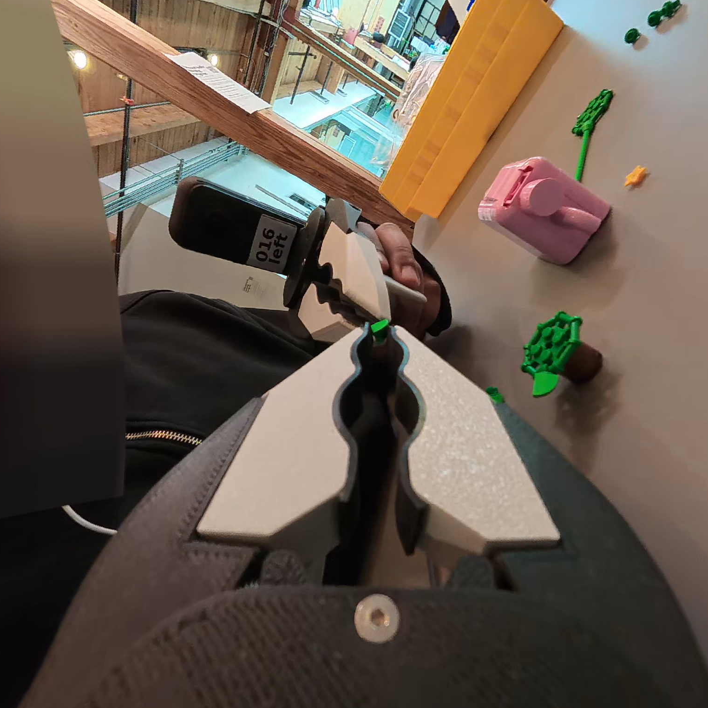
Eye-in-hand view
Operator: Determine whether the pink build at pixel (544, 209) or the point at (33, 666) is closer to the camera.
A. the point at (33, 666)
B. the pink build at pixel (544, 209)
Robot: B.
Operator: In this picture, how far from the camera is the point at (212, 113)?
A. 1881 millimetres
B. 1033 millimetres
Robot: A.
Operator: whats closer to the camera the point at (129, 192) or the point at (508, 169)
A. the point at (508, 169)
B. the point at (129, 192)
Robot: A.
Operator: Which lies at a shorter distance from the camera: the point at (543, 133) or the point at (702, 109)?
A. the point at (543, 133)
B. the point at (702, 109)
Robot: B.
Operator: Tell me if the point at (392, 253) is beyond 100 millimetres from the camera.
A. No
B. Yes
Robot: B.
